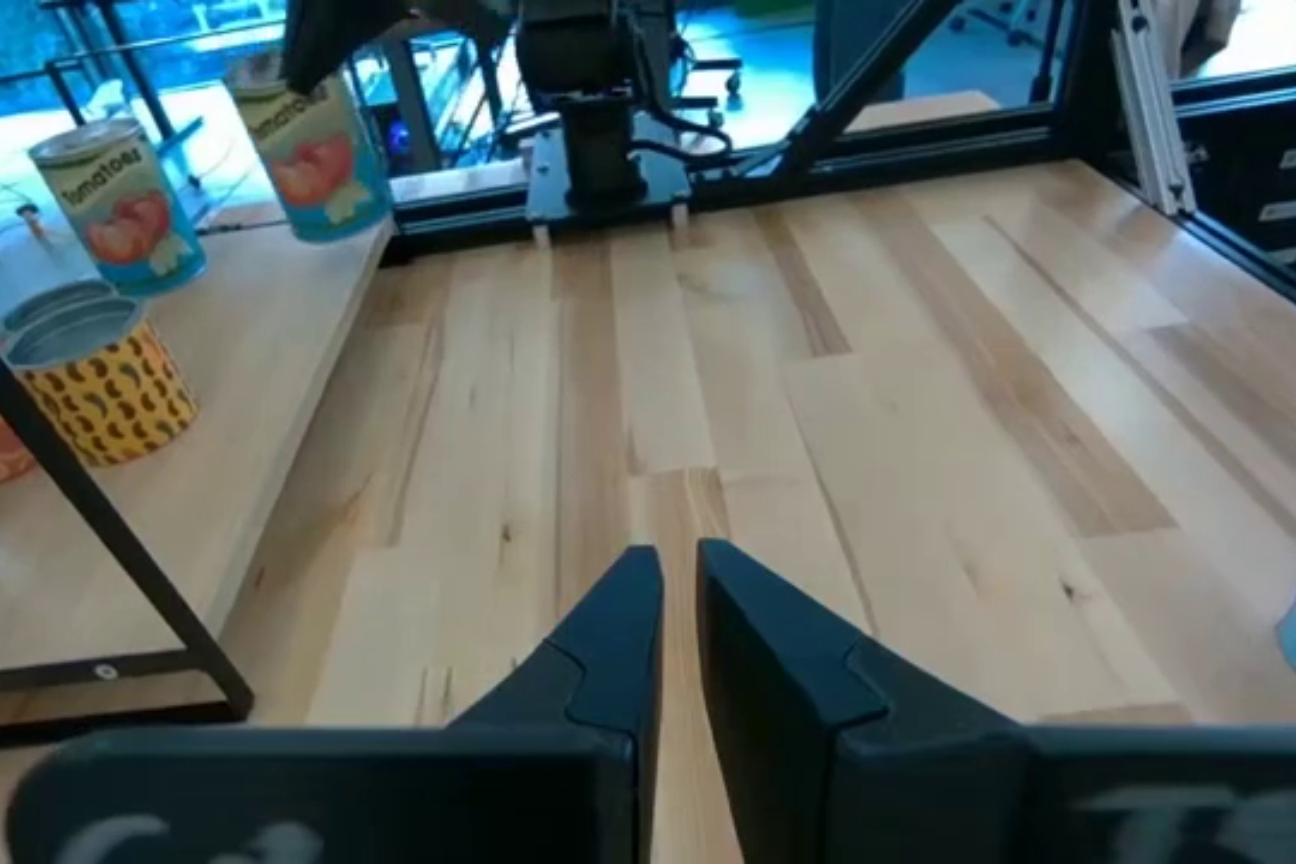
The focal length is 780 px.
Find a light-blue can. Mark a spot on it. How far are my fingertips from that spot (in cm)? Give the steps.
Where the fingertips would meet: pixel (673, 575), depth ≈ 11.0 cm
Light-blue can: pixel (308, 130), depth ≈ 49.4 cm
Ahead = object depth − fingertip depth = 49.4 − 11.0 = 38.4 cm
Right of the fingertips ≈ -19.7 cm
Down from the fingertips ≈ -21.6 cm
Distance = √(ahead² + right² + down²) = √(38.4² + (-19.7)² + (-21.6)²) = 48.3 cm
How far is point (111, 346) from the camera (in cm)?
35.0
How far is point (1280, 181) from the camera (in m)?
0.602
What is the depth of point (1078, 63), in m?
0.560
